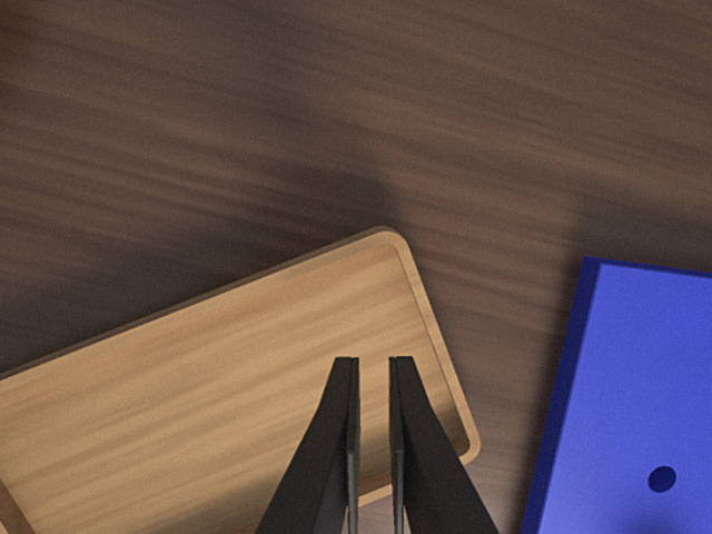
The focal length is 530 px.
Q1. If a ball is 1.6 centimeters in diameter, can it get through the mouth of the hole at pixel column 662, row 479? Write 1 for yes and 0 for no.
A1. 0

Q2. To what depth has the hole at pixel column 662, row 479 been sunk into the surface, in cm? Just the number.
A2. 0.8

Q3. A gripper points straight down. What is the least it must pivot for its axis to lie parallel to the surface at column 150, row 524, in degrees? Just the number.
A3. 90

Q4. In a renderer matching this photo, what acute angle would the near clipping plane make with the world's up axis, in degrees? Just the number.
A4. 77

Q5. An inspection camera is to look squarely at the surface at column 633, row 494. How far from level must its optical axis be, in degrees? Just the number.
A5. 90

